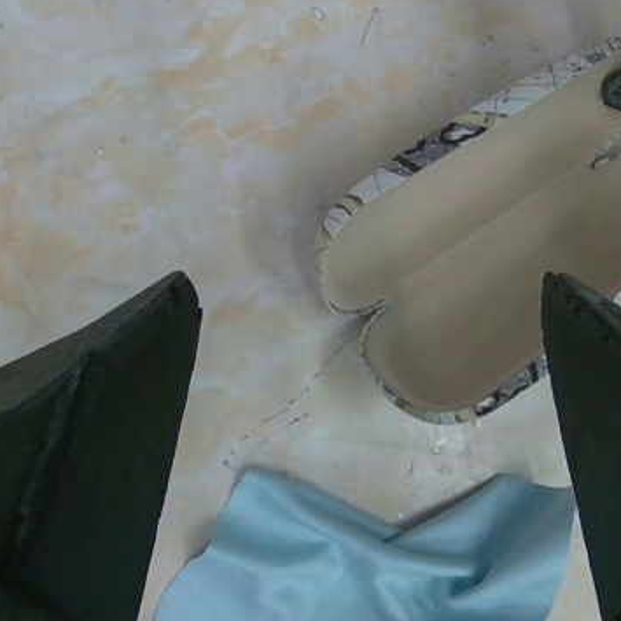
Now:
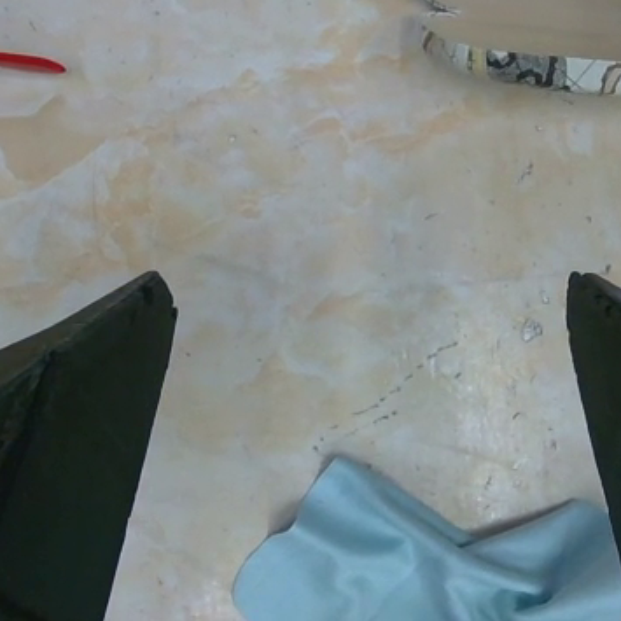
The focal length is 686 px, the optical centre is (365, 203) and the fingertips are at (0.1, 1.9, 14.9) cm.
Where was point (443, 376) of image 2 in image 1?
[352, 370]
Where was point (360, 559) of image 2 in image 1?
[284, 570]
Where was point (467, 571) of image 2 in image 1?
[396, 565]
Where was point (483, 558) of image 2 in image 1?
[412, 549]
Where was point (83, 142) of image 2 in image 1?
out of view
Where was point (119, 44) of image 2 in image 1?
out of view
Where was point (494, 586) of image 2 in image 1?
[426, 576]
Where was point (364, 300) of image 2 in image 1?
[261, 302]
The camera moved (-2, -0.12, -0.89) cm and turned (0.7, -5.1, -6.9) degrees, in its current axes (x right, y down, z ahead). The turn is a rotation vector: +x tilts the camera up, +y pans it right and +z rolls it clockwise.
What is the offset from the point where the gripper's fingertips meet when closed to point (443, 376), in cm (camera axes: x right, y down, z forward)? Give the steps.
In image 1: (352, 370)
Lens distortion: small
Without the rotation = (352, 370) rotated by (-0.7, 5.1, 6.9) degrees = (392, 380)
Shift in x = 392 - 443 = -51 px
Pixels from centre = 392 - 365 = 27 px
Depth = (focal length * move right - pixels from centre * move ahead) / shift = (686 * (-2) - 27 * (-0.89)) / (-51) = (-1372 - (-24.03)) / (-51) = -1347.97 / (-51) = 26.4 cm
Right of the camera = (x - centre x) * depth / focal length = (443 - 365) * 26.4 / 686 = 3.0 cm
Down from the camera = (y - centre y) * depth / focal length = (376 - 203) * 26.4 / 686 = 6.7 cm
From the fingertips = (right, down, depth) - fingertips = (3.0, 6.7, 26.4) - (0.1, 1.9, 14.9) = (2.9, 4.8, 11.5) cm
Between the fingers? no
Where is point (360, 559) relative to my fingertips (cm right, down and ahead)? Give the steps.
In image 1: (284, 570)
Lens distortion: small
Without the rotation = (284, 570) rotated by (-0.7, 5.1, 6.9) degrees = (301, 569)
Shift in x = 301 - 360 = -59 px
Pixels from centre = 301 - 365 = -64 px
Depth = (focal length * move right - pixels from centre * move ahead) / shift = (686 * (-2) - (-64) * (-0.89)) / (-59) = (-1372 - 56.96) / (-59) = -1428.96 / (-59) = 24.2 cm
Right of the camera = (x - centre x) * depth / focal length = (360 - 365) * 24.2 / 686 = -0.2 cm
Down from the camera = (y - centre y) * depth / focal length = (559 - 203) * 24.2 / 686 = 12.6 cm
From the fingertips = (right, down, depth) - fingertips = (-0.2, 12.6, 24.2) - (0.1, 1.9, 14.9) = (-0.3, 10.7, 9.3) cm
Between the fingers? no
